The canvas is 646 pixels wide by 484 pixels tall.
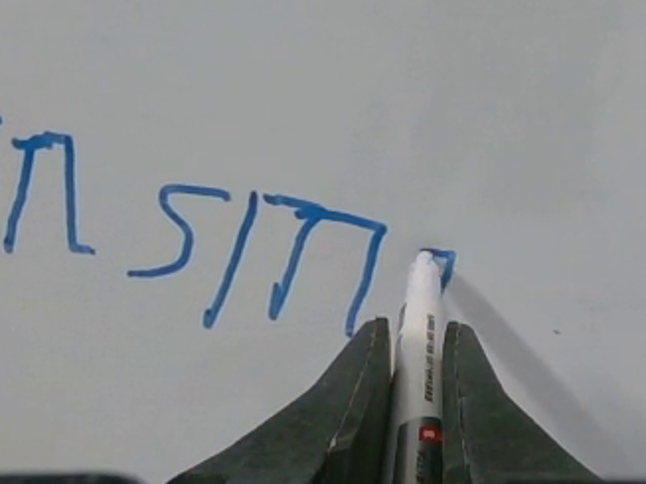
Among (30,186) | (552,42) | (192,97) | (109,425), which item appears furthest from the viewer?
(109,425)

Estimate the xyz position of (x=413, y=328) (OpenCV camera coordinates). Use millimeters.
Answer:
(18, 17, 150)

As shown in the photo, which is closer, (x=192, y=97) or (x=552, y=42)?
(x=552, y=42)

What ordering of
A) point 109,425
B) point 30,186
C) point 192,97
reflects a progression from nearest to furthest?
point 192,97 < point 30,186 < point 109,425

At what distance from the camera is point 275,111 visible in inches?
7.87

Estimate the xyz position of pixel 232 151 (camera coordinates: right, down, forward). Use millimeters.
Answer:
(-23, -23, 207)

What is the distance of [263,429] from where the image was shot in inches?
3.87

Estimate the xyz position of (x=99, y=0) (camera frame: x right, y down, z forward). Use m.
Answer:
(-0.053, -0.058, 0.199)

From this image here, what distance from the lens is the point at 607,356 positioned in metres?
0.201

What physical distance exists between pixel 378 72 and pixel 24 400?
5.97 inches

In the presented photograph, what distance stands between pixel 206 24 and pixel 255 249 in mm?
59

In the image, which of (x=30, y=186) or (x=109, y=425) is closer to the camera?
(x=30, y=186)

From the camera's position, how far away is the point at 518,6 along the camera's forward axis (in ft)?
0.577

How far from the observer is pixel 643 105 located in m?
0.176

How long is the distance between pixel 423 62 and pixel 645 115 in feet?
0.179

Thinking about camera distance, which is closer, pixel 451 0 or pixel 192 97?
pixel 451 0

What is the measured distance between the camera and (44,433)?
25.8 centimetres

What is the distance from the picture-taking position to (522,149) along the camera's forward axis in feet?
0.617

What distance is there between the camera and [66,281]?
0.233 metres

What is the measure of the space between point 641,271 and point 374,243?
7.0cm

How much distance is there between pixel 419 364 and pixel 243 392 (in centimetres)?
10.8

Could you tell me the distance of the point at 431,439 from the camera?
11.4cm

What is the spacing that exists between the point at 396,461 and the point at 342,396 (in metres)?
0.014
